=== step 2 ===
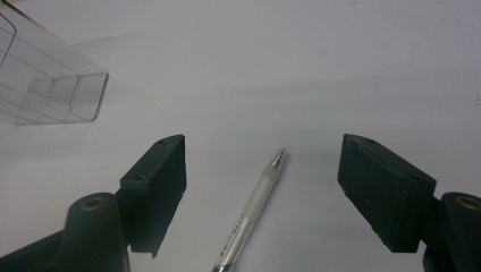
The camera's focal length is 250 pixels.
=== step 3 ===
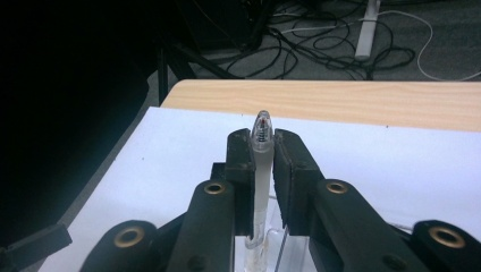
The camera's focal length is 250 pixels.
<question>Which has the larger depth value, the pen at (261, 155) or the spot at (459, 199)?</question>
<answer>The spot at (459, 199).</answer>
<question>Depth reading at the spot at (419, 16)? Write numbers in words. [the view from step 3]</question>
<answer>One hundred twenty-eight centimetres.</answer>
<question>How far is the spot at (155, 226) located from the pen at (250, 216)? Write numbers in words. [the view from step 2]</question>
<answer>Ten centimetres.</answer>
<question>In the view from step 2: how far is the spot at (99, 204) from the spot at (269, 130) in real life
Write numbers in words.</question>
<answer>Fourteen centimetres.</answer>
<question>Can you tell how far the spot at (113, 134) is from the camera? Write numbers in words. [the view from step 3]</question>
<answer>One hundred twenty-four centimetres.</answer>
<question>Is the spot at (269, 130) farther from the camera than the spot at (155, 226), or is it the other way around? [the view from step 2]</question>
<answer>The spot at (269, 130).</answer>
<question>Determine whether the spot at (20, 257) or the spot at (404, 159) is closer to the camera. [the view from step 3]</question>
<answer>The spot at (20, 257).</answer>
